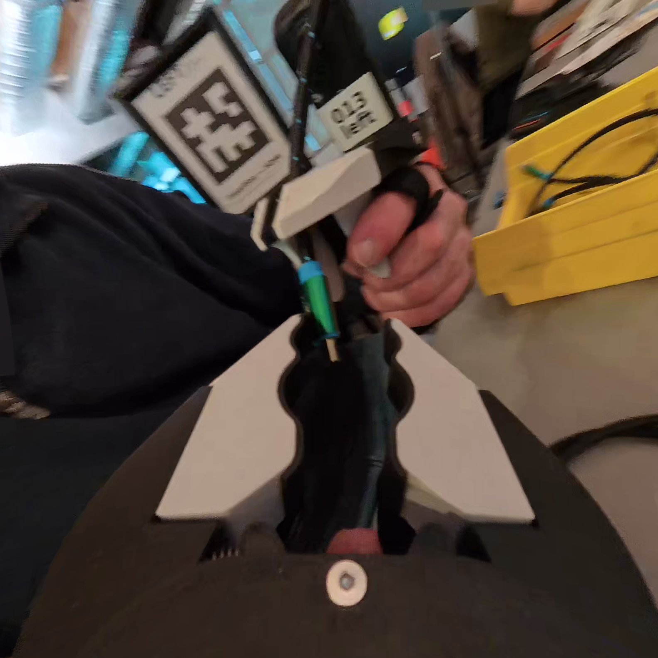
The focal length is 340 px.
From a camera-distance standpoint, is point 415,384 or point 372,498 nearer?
point 415,384

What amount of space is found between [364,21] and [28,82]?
10.099 ft

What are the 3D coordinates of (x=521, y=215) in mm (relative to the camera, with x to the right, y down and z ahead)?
(263, -152, 453)

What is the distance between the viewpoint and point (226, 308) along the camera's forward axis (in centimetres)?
37.7

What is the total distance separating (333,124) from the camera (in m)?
0.233

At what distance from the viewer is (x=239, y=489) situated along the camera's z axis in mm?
66

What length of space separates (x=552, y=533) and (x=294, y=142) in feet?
0.536

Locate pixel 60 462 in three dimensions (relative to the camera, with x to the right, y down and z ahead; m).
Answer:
(-0.188, 0.095, 0.241)

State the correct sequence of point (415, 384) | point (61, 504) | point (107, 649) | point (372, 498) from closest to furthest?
point (107, 649), point (415, 384), point (61, 504), point (372, 498)

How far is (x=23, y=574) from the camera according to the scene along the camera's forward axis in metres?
0.214

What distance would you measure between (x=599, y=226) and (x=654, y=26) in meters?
0.889

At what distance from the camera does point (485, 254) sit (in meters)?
0.331

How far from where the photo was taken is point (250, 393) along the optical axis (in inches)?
3.58

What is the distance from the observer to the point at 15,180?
0.334m

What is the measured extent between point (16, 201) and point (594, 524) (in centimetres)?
42.4

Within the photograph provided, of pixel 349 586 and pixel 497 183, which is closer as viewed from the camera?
pixel 349 586

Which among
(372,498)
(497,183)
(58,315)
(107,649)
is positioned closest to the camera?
(107,649)

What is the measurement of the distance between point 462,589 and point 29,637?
0.202ft

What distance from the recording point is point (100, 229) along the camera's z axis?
1.091 ft

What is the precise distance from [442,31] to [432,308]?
175.2 cm

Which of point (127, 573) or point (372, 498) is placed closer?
point (127, 573)

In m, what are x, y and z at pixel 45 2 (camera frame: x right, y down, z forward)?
(-2.150, -2.479, 2.883)

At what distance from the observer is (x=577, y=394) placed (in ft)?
0.825
